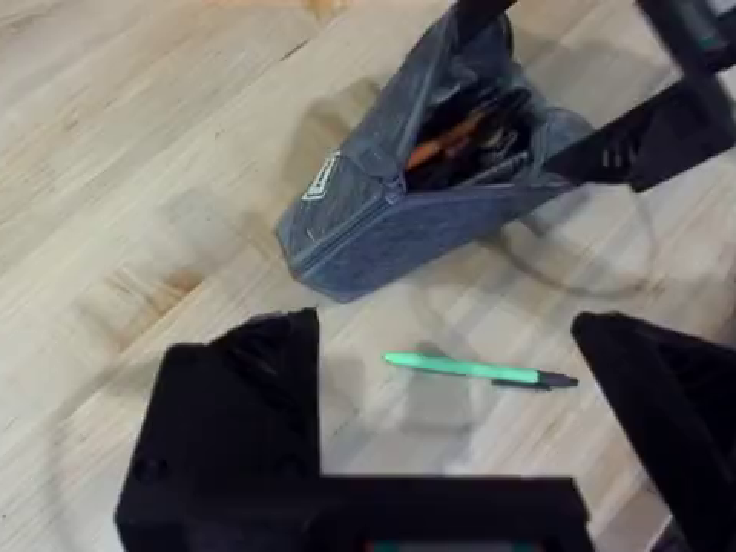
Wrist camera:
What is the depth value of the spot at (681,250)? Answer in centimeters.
48.3 centimetres

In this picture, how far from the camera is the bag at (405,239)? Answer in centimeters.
35.5 centimetres

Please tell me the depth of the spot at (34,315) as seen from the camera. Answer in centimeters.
34.8 centimetres

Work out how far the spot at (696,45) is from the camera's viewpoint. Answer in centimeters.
27.7 centimetres

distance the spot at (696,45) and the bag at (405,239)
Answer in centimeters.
17.4 centimetres

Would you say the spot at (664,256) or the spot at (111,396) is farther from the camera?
the spot at (664,256)

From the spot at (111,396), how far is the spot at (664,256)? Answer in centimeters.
43.6 centimetres

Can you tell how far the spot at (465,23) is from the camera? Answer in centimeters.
36.1 centimetres

